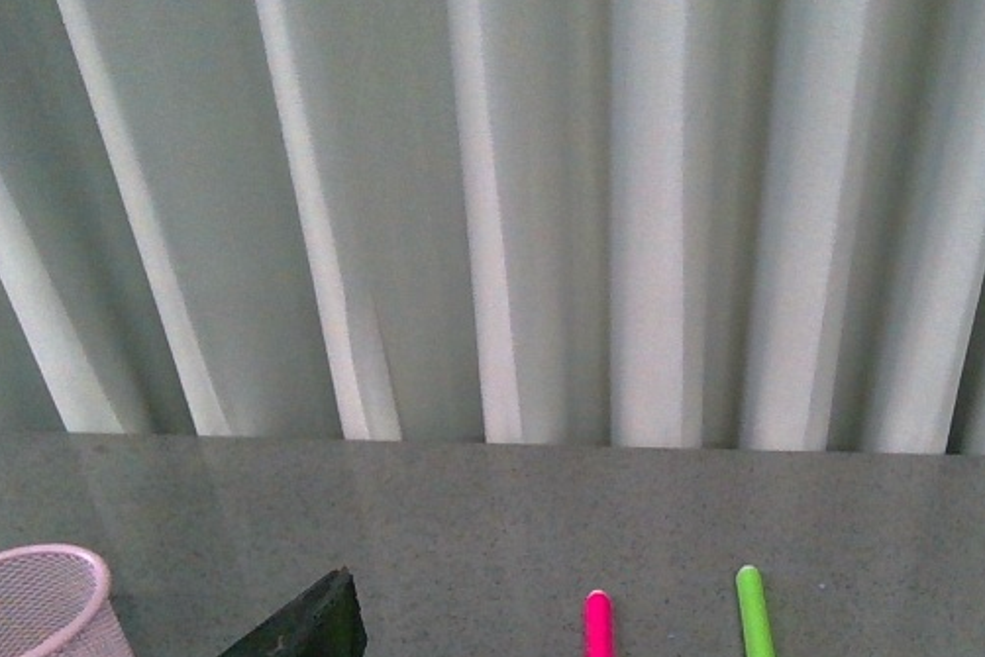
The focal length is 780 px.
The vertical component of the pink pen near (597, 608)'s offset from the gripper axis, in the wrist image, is 26 cm down.
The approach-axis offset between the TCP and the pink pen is 27 cm.
